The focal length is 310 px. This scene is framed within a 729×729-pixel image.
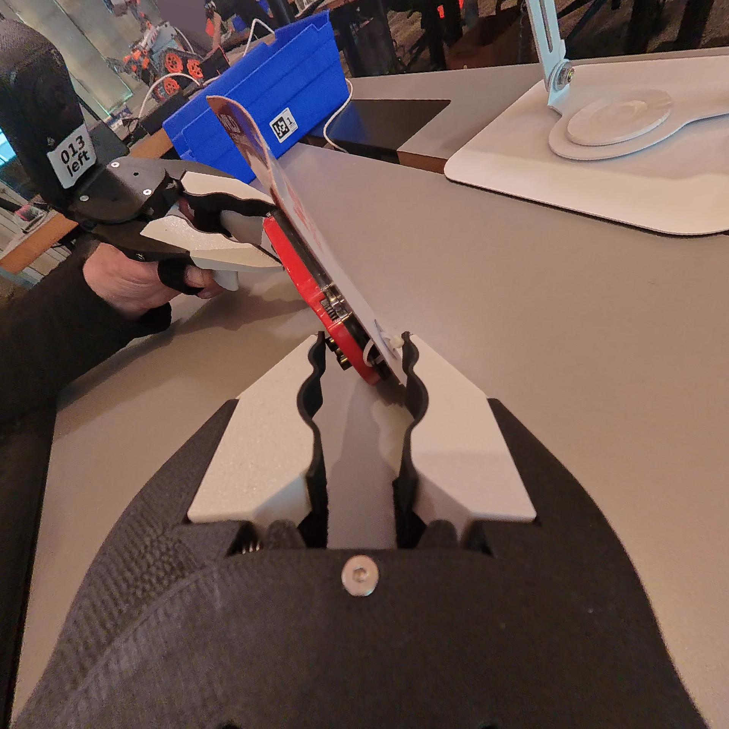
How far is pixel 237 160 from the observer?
0.49 metres

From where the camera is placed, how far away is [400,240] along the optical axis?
27.6cm

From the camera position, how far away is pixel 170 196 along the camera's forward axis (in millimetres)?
246

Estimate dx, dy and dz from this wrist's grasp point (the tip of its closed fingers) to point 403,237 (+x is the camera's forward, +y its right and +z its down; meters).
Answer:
(0.124, 0.034, -0.100)

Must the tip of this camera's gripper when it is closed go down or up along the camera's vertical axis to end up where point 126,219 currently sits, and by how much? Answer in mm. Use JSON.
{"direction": "up", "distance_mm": 91}

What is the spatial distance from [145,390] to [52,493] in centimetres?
12.4

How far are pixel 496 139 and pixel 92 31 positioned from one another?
696.8cm

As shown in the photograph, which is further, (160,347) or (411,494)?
(160,347)

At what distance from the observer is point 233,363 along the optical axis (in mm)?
285

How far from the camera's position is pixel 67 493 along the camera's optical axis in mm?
286

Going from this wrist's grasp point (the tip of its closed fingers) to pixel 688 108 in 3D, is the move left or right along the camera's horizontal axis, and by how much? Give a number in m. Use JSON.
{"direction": "right", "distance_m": 0.219}

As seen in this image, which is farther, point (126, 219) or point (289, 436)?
point (126, 219)

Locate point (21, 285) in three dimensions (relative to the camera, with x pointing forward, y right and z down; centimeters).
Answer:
(334.2, -374.5, -86.5)

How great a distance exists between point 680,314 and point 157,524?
8.96 inches

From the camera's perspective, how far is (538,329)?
0.591 feet

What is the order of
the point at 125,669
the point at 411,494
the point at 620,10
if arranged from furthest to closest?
the point at 620,10
the point at 411,494
the point at 125,669

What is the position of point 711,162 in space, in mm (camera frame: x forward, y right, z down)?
(185, 210, -122)

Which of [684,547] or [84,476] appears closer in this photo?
[684,547]

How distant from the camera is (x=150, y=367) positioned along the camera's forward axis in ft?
1.13

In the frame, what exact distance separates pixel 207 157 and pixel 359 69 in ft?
9.62

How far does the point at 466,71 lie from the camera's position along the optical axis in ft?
1.30

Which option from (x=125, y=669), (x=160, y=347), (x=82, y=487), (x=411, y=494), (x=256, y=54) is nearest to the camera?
(x=125, y=669)

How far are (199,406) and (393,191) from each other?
287mm

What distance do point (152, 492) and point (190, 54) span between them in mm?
1065

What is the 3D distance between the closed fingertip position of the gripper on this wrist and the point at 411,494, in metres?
0.09

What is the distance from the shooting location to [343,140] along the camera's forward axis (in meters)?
0.45

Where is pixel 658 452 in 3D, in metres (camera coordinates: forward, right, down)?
(0.131, 0.126, 0.038)
